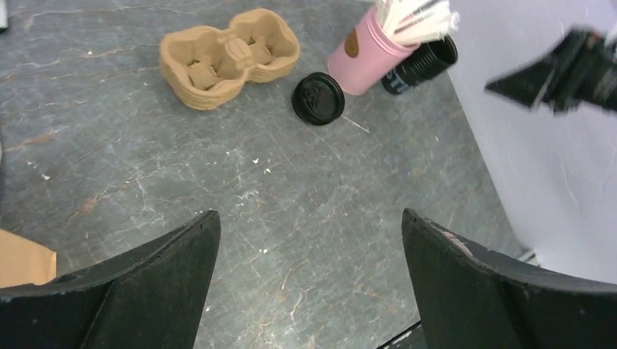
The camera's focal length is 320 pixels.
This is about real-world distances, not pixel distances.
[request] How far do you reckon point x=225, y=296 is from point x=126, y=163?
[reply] Looks like 0.23 meters.
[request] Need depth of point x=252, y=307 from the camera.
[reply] Its depth is about 0.44 meters.
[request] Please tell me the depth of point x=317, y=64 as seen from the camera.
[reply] Point x=317, y=64 sits about 0.63 meters away.
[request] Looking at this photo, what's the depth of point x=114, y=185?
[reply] Looks like 0.41 meters.
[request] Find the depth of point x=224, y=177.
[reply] Depth: 0.48 meters.
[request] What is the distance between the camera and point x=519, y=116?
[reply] I'd estimate 0.75 meters.
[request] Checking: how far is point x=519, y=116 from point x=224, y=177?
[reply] approx 0.71 meters
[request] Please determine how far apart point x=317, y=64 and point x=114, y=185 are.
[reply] roughly 0.42 meters
